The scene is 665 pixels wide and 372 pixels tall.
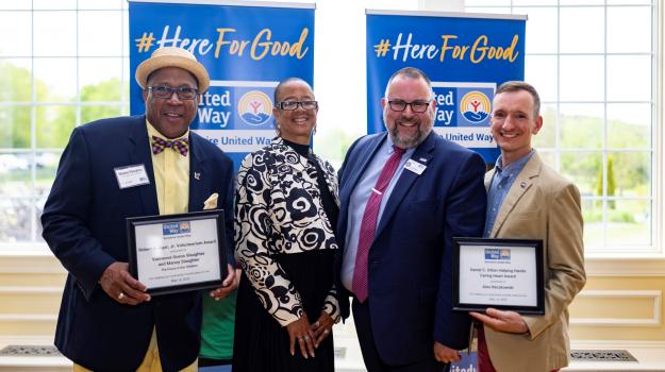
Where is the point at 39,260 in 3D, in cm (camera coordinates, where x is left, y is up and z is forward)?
(245, -63, 488)

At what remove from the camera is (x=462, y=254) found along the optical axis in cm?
212

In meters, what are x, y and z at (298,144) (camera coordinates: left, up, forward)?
(0.15, 0.18, 2.49)

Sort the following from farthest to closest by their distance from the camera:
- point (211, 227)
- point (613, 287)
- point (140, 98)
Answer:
point (613, 287) → point (140, 98) → point (211, 227)

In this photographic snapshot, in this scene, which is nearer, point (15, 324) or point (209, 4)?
point (209, 4)

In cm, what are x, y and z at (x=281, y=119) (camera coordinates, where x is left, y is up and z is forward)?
(22, 28, 249)

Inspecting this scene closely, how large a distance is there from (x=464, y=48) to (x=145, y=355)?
2.72 metres

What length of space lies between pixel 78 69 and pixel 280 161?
3654 millimetres

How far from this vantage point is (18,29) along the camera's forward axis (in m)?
5.23

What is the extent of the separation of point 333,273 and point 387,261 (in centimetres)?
28

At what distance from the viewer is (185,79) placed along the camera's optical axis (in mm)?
2365

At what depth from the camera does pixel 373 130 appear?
12.4 feet

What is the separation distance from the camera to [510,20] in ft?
12.6

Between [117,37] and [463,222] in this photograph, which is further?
[117,37]

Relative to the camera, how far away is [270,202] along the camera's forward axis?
2346mm

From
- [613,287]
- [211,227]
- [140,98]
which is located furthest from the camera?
[613,287]

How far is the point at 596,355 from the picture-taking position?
15.5 feet

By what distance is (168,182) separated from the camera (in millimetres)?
2266

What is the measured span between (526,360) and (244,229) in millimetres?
1219

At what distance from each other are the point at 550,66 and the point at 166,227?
4.26 m

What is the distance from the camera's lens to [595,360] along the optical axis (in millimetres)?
4586

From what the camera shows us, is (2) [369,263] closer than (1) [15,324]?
Yes

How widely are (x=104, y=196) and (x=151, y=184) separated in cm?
17
